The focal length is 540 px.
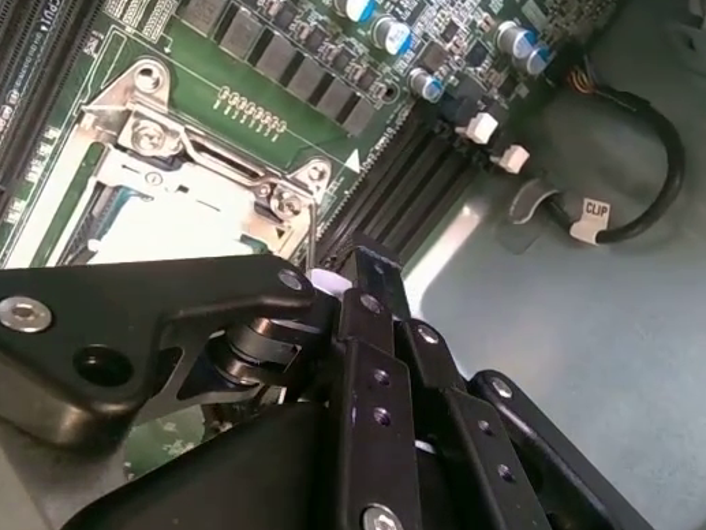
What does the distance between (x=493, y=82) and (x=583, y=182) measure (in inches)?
1.72

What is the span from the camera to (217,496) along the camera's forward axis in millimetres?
62

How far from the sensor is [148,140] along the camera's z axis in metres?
0.140

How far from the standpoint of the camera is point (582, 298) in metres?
0.169

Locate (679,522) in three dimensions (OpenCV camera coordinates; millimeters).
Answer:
(82, 65, 133)

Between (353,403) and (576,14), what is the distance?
15.8cm

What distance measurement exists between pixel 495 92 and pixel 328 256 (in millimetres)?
78

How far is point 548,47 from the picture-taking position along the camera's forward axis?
7.07 inches

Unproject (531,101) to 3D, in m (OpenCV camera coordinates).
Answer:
(0.062, -0.057, 0.191)

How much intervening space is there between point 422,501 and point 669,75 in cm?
15.2

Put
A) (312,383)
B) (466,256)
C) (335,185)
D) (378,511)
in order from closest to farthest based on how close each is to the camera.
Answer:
1. (378,511)
2. (312,383)
3. (335,185)
4. (466,256)

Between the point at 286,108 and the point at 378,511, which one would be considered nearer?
the point at 378,511

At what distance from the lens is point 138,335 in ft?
0.246

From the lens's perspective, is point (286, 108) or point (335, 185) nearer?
point (286, 108)

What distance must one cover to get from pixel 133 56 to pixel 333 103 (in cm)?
5.3

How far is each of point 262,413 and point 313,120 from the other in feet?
0.336

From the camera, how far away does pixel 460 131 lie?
16.8 centimetres

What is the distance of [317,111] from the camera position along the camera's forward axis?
0.159 m

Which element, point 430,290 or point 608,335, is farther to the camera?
point 430,290

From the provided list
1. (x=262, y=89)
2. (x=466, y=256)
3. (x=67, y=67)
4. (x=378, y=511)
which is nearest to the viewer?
(x=378, y=511)

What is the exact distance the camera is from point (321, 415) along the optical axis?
0.085m

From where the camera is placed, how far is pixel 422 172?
7.23 inches

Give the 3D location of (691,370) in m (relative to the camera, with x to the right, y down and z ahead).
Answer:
(0.090, 0.028, 0.142)
